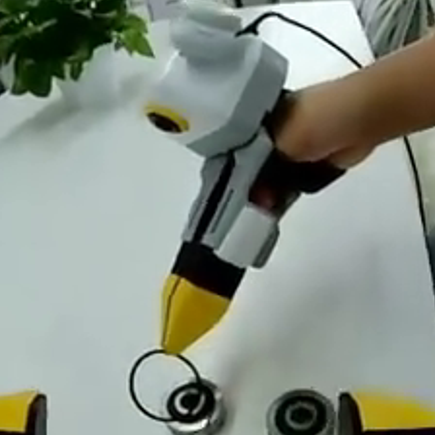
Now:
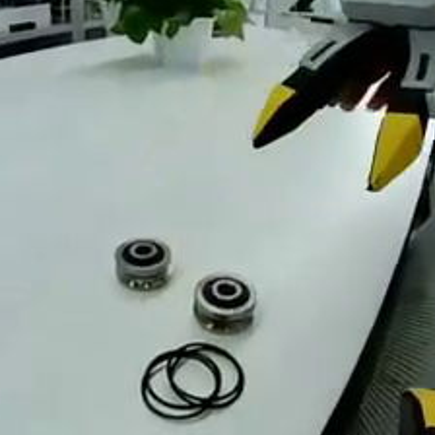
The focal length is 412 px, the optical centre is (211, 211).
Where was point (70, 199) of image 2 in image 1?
[65, 342]
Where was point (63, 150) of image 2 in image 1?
[23, 271]
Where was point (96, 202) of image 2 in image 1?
[95, 338]
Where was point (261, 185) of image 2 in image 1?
hidden
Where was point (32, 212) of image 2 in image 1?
[32, 377]
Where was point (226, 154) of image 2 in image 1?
hidden
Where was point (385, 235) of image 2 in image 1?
[407, 254]
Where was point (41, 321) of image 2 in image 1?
out of view
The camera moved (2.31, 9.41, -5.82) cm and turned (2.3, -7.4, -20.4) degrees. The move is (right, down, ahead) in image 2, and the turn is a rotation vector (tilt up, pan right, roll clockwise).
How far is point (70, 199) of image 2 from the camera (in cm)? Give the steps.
Same point in image 1: (65, 342)
Lens distortion: too large to triangulate
Estimated depth ≈ 39.3 cm
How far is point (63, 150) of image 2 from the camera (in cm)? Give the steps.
Same point in image 1: (23, 271)
Lens distortion: too large to triangulate
Estimated depth ≈ 49.5 cm
